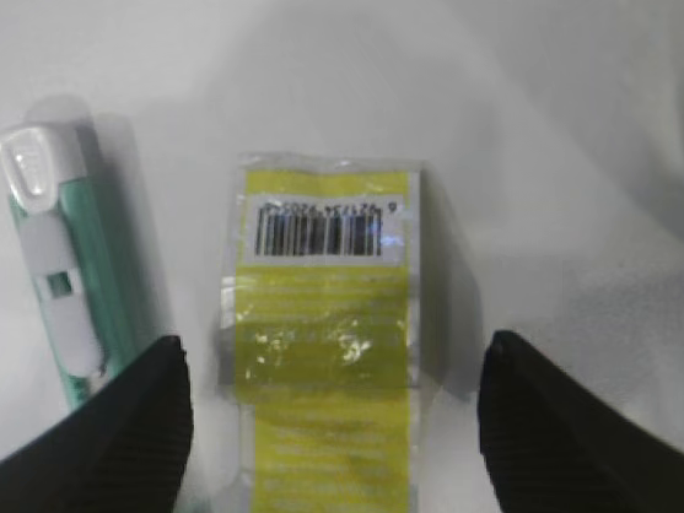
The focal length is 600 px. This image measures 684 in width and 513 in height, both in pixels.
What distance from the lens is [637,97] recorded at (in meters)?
0.117

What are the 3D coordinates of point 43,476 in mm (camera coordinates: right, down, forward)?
(-36, 26, 74)

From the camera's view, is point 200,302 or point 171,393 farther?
point 200,302

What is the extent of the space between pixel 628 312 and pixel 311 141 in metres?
0.073

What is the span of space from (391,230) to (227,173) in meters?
0.037

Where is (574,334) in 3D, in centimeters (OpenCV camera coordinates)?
(4.8, 1.6, 12.6)

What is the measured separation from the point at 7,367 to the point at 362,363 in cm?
8.1

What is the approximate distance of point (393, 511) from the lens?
12.8 cm

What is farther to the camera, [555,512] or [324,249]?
[324,249]

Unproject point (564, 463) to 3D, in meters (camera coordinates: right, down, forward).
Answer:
(0.030, 0.028, 0.084)

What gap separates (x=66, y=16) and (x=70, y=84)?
0.045ft

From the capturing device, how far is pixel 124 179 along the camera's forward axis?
12.7 cm

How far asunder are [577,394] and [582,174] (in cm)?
4.8

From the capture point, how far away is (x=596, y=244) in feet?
0.403

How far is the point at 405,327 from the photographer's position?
0.113 meters

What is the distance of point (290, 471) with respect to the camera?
130 millimetres

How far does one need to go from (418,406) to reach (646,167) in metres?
0.065

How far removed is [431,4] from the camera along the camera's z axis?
11.7cm

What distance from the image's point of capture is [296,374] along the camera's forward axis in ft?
0.380

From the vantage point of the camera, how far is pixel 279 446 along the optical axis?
0.129 meters

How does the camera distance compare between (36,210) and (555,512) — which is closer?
(555,512)
